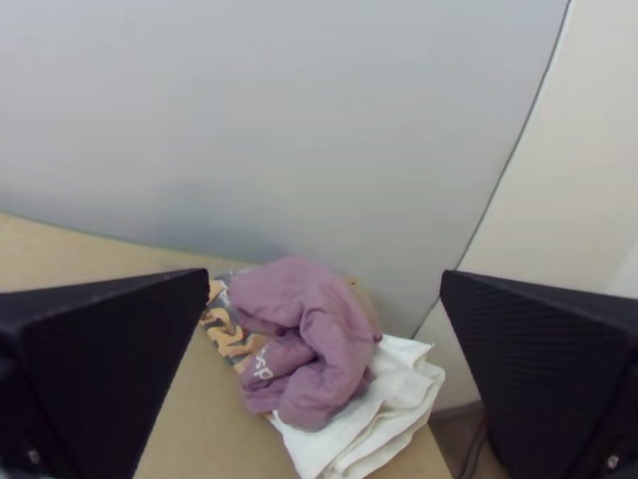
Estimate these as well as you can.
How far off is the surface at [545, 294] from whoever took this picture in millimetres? 65
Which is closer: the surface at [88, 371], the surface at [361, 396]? surface at [88, 371]
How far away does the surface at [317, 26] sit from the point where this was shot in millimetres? 469
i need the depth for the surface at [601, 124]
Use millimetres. 694
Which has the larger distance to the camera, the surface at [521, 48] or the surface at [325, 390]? surface at [521, 48]
